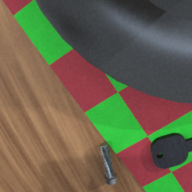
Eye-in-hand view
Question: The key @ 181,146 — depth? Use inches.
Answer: 5.7 inches

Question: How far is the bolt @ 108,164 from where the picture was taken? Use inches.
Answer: 5.8 inches

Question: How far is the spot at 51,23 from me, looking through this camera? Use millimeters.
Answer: 110 millimeters

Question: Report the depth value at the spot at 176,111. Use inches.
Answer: 5.5 inches

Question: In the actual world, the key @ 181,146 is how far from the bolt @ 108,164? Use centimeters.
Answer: 4.5 centimeters

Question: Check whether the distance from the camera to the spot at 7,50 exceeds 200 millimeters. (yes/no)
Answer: no

